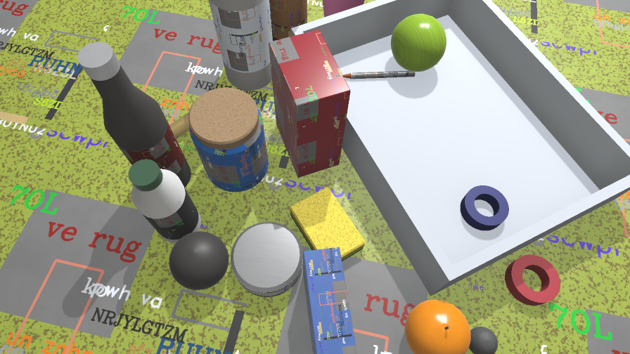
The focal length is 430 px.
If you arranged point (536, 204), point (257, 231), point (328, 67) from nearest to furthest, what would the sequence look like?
1. point (328, 67)
2. point (257, 231)
3. point (536, 204)

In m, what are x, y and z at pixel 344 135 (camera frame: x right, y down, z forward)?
(0.040, -0.055, 0.575)

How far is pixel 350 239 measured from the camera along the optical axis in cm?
51.9

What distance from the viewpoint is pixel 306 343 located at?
19.14 inches

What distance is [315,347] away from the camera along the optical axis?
39.9 cm

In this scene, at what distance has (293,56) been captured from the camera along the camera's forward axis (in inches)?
18.45

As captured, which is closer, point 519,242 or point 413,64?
point 519,242

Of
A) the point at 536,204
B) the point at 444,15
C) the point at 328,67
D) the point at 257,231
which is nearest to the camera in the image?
the point at 328,67

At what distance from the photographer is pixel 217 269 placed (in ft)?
1.551

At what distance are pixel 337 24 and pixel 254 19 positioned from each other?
14.5 centimetres

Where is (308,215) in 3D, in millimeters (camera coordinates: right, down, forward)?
(-8, 48, 532)

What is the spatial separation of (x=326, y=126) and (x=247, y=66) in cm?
18.2

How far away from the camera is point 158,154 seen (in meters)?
0.483

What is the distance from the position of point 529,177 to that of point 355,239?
268 mm

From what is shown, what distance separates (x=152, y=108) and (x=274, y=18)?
10.04 inches

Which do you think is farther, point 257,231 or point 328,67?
point 257,231

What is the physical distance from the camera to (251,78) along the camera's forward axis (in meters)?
0.625

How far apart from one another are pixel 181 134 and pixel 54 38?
0.296 metres

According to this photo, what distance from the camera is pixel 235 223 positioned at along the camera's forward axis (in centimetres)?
55.0

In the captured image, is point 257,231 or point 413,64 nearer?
point 257,231

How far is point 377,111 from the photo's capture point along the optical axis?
0.634 meters

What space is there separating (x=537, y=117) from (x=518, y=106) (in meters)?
0.031

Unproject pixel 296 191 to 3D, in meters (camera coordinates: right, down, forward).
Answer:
(-0.025, 0.019, 0.574)
